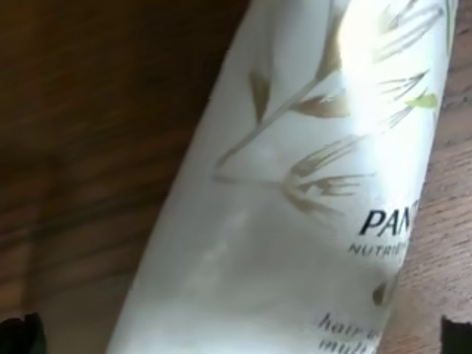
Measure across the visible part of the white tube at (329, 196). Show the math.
Physical span ≈ 4.4 cm
Endpoints: (192, 144), (410, 227)
Apparent span = √((410 − 192)² + (227 − 144)²) = 233 px
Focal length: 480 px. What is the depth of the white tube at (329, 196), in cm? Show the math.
Distance from the camera = focal length × physical span ÷ apparent span = 480 × 4.4 ÷ 233 = 9.1 cm
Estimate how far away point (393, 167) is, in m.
0.081
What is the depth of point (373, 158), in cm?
7.9
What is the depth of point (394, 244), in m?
0.091
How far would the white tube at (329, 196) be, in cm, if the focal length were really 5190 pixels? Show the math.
Distance from the camera = focal length × physical span ÷ apparent span = 5190 × 4.4 ÷ 233 = 98.0 cm
